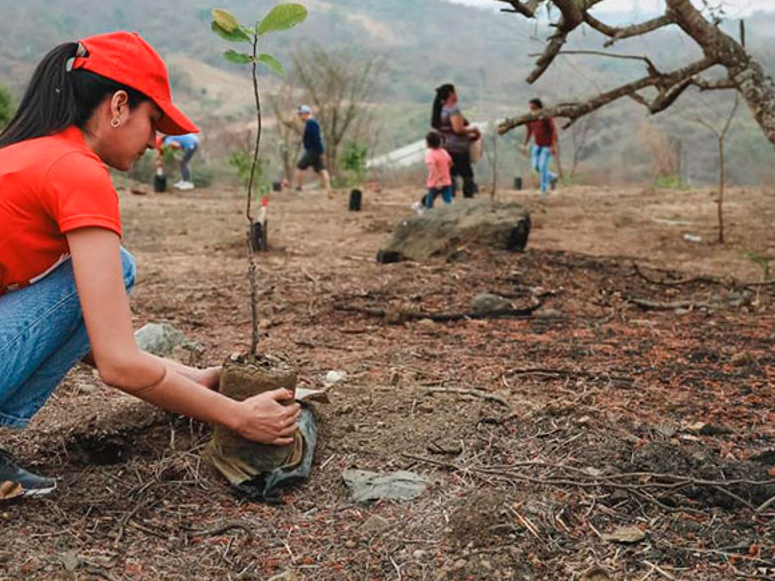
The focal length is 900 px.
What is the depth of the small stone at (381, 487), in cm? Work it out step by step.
Edges: (343, 481), (431, 484)
Actual span ≈ 23.4 cm
Span in pixels = √((431 − 343)² + (484 − 481)²) = 88 px
Distance from the camera = focal length × actual span ÷ span in pixels = 900 × 23.4 ÷ 88 = 239.3 cm
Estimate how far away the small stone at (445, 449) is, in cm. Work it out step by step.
Edges: (426, 450), (464, 448)
Actual span ≈ 10.9 cm
Span in pixels = √((464 − 426)² + (450 − 448)²) = 38 px
Distance from the camera = focal length × actual span ÷ span in pixels = 900 × 10.9 ÷ 38 = 258.2 cm
